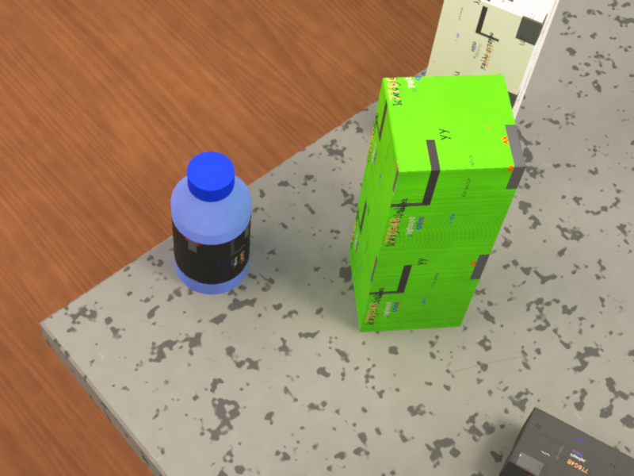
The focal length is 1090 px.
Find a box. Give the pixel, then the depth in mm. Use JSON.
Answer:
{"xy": [432, 198], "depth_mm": 626}

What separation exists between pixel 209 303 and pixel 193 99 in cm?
97.8

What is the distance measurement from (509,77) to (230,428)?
0.30m

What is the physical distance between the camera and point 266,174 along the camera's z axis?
83.1cm

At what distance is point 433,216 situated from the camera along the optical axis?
2.110 ft

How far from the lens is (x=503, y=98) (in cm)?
63.1

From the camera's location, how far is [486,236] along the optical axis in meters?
0.67

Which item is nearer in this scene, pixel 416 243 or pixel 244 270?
pixel 416 243

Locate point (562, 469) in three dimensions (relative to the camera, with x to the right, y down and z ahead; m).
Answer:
(0.154, 0.145, 0.686)

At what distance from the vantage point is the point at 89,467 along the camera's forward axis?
1386 mm

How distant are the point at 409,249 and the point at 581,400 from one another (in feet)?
0.59

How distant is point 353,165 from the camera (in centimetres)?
84.1

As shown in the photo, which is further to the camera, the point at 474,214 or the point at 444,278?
the point at 444,278

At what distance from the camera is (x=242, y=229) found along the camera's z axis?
0.72 meters

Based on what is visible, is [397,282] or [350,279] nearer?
[397,282]

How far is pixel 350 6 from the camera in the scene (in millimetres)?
1832

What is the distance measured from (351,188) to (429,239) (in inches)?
6.88

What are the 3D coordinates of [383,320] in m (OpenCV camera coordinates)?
(0.046, 0.056, 0.753)
